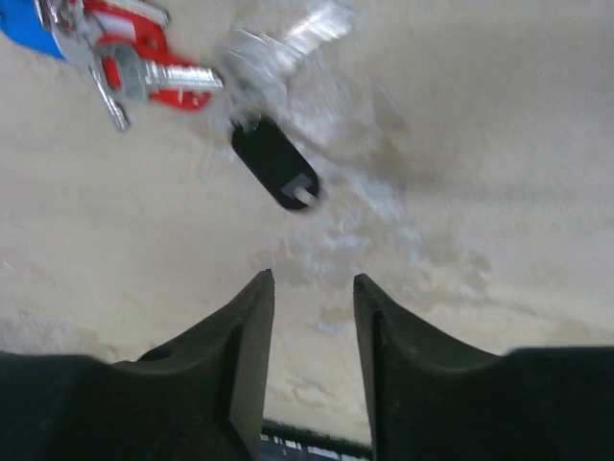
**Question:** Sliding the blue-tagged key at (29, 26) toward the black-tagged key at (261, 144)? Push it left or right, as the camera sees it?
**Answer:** right

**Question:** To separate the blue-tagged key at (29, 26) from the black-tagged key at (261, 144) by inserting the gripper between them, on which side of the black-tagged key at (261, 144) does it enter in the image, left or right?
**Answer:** left

